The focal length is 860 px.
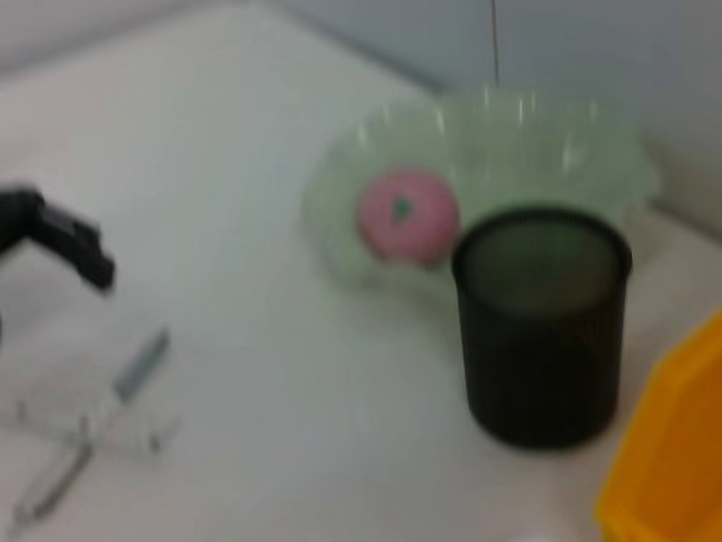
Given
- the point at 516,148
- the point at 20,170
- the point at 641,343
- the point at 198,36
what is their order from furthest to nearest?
the point at 198,36 > the point at 20,170 > the point at 516,148 > the point at 641,343

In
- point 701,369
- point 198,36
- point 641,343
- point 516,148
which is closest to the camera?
point 701,369

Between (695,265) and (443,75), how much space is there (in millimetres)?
297

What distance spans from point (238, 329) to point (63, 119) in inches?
14.12

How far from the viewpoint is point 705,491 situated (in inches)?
15.23

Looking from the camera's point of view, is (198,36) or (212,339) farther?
(198,36)

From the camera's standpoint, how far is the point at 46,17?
2.919 feet

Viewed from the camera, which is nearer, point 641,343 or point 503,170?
point 641,343

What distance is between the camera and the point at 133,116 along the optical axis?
777mm

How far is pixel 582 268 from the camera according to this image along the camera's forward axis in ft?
1.33

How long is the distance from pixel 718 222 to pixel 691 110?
0.244ft

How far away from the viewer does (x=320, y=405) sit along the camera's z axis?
0.48 m

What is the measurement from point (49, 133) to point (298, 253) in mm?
312

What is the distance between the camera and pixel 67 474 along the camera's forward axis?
0.47m

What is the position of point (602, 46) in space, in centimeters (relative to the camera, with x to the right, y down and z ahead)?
(15.8, -14.7, 56.0)

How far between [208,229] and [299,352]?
15.4 cm

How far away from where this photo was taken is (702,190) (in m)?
0.54

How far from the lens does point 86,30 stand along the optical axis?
0.92m

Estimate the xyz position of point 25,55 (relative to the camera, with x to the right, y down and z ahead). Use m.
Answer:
(-0.343, -0.221, 0.900)

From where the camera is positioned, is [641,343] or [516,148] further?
[516,148]

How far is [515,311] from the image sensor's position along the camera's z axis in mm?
378

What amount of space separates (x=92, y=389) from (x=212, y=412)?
0.261 feet

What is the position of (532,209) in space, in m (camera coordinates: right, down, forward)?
(0.086, -0.031, 0.429)
